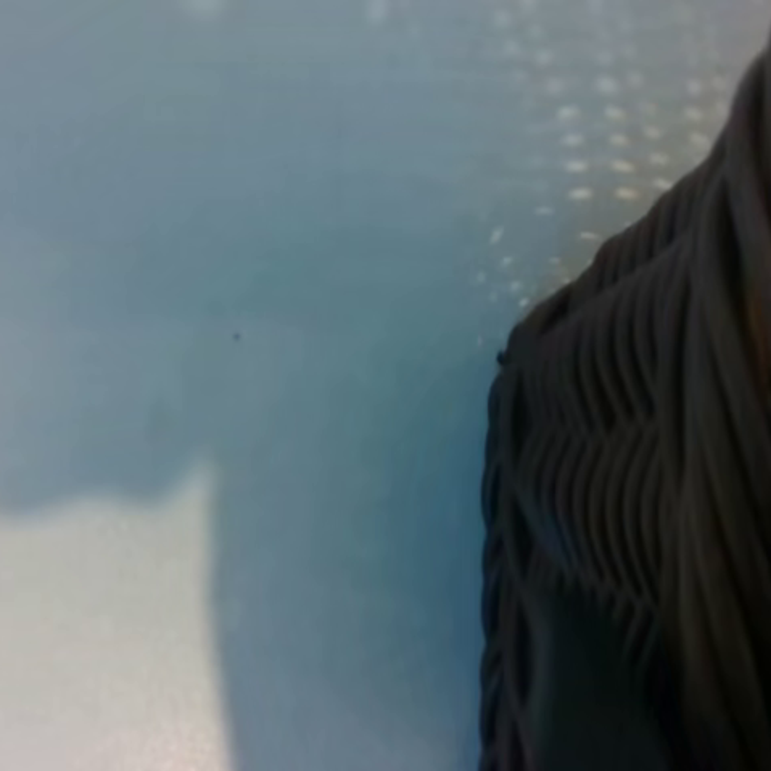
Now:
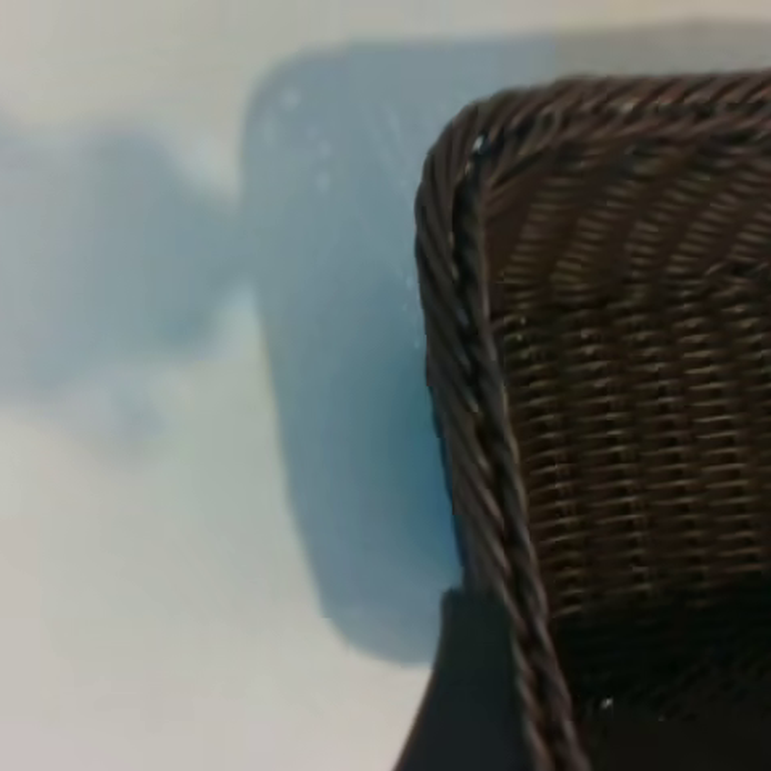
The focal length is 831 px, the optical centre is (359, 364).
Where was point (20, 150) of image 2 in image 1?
out of view
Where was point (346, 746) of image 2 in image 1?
out of view
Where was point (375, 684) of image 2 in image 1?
out of view
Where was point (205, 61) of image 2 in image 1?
out of view
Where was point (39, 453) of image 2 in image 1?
out of view
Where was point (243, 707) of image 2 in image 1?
out of view
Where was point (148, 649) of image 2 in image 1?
out of view
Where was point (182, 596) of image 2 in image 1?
out of view
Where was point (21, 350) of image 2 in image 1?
out of view
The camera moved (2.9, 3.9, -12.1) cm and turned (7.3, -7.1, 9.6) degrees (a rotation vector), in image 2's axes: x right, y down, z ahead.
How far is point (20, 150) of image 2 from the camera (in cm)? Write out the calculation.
Match in image 1: out of view, so can't triangulate
Estimated depth ≈ 23.4 cm
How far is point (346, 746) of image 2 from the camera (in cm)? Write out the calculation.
Match in image 1: out of view, so can't triangulate
Estimated depth ≈ 25.5 cm
